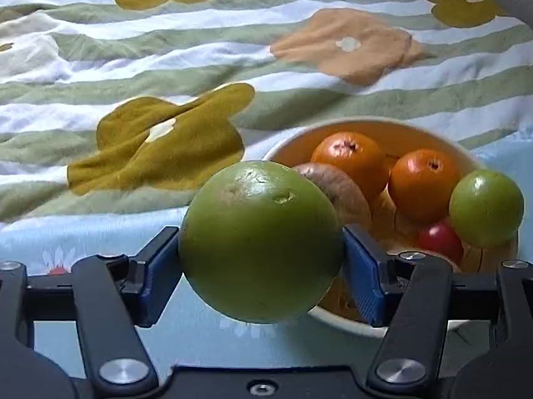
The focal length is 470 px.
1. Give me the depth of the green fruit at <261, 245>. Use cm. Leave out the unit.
12.4
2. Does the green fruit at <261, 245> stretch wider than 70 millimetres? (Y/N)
N
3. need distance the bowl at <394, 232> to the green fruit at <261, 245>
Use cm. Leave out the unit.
24.1
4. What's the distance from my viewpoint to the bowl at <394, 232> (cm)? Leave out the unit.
33.9
